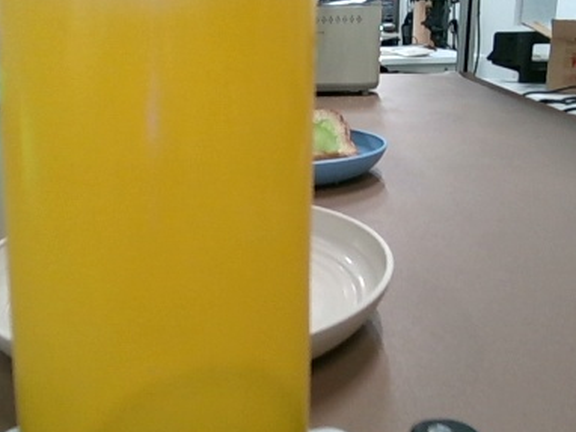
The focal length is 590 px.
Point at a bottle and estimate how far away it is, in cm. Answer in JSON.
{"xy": [156, 182], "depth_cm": 7.5}
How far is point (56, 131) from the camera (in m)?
0.076
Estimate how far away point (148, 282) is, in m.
0.076
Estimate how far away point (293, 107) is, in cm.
8.4
